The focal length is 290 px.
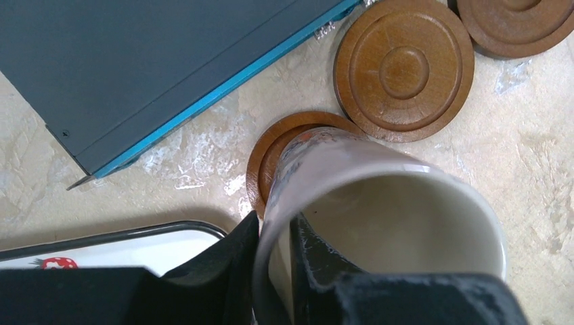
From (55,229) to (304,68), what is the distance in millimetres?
246

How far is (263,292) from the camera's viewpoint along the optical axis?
0.101 metres

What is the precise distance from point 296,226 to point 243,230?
21 mm

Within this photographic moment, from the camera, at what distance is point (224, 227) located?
251 millimetres

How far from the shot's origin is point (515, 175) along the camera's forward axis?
0.844 ft

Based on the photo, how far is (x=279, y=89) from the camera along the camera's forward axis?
0.755 feet

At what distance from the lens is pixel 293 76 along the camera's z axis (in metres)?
0.229

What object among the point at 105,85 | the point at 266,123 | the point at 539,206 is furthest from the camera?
the point at 539,206

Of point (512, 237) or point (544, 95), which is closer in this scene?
point (544, 95)

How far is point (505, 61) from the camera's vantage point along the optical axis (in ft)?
0.775

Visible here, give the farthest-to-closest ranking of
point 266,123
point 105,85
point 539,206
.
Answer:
1. point 539,206
2. point 266,123
3. point 105,85

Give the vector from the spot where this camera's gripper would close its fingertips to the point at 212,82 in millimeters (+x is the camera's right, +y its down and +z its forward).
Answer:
(-42, -77, 36)

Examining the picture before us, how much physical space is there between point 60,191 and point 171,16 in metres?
0.173

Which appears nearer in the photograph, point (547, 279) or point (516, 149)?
point (516, 149)

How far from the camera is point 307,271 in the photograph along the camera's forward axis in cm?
7.4

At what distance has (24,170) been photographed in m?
0.231

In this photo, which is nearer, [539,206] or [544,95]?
[544,95]

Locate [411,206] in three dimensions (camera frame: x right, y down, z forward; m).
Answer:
(0.060, 0.020, 0.145)

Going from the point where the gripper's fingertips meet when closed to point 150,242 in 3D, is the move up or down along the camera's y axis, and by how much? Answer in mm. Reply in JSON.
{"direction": "down", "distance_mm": 40}

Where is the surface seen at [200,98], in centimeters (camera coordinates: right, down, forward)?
(-5.8, -4.3, 18.7)

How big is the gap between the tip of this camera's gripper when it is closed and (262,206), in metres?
0.091

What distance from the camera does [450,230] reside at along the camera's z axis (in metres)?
0.124

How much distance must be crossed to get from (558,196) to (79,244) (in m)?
0.417

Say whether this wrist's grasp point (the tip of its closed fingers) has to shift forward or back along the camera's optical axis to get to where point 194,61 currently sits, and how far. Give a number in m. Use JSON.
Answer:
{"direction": "forward", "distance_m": 0.033}

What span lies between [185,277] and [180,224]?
179 mm

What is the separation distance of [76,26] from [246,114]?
0.391 feet

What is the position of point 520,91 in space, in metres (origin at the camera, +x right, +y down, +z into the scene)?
(0.192, -0.062, 0.242)
